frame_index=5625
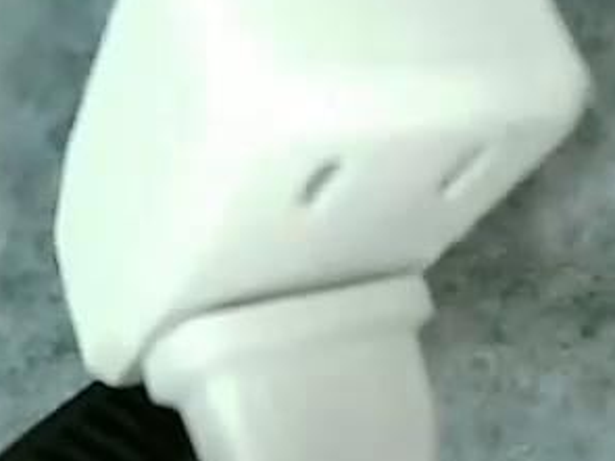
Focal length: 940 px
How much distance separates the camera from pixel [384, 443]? About 86 millimetres
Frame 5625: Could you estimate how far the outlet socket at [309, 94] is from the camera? About 68 millimetres
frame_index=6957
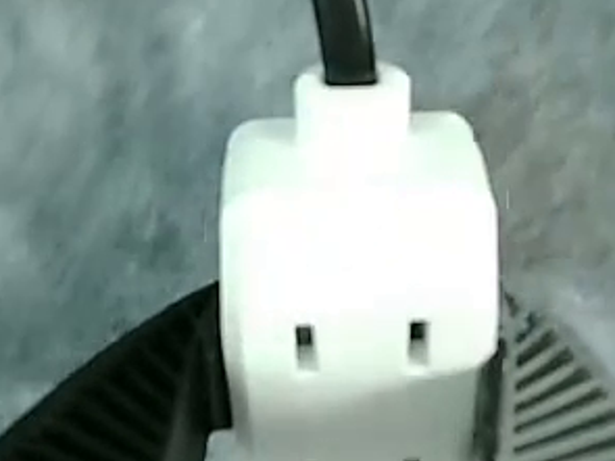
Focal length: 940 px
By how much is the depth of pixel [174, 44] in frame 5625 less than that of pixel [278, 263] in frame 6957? 35 millimetres
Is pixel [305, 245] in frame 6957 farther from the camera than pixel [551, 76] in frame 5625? Yes
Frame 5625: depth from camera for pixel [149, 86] About 75 millimetres
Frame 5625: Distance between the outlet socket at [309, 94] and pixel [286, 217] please About 11 millimetres
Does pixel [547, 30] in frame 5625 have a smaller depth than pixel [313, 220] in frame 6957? Yes
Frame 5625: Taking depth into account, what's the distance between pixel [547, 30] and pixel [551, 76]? About 4 millimetres
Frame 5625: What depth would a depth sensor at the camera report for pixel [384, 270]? About 86 millimetres
